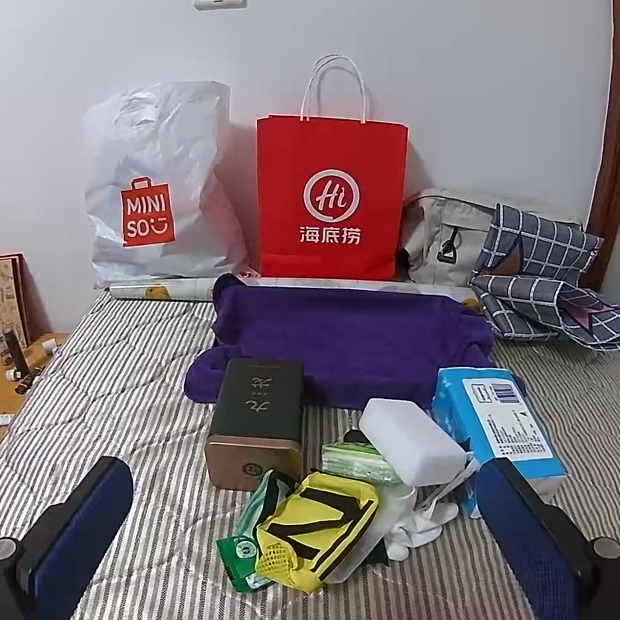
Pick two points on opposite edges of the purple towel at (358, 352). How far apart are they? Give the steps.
True size ~ 33.6 cm
Edges: (217, 339), (486, 365)
Apparent size = sqrt((486 - 217)**2 + (365 - 339)**2) = 270 px
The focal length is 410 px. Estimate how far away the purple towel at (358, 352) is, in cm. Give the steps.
Depth = focal length * true size / apparent size = 410 * 33.6 / 270 = 51.0 cm
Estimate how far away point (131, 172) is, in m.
0.53
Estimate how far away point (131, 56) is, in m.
0.55
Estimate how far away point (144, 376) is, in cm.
48.1
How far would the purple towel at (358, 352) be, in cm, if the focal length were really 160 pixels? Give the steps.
Depth = focal length * true size / apparent size = 160 * 33.6 / 270 = 19.9 cm
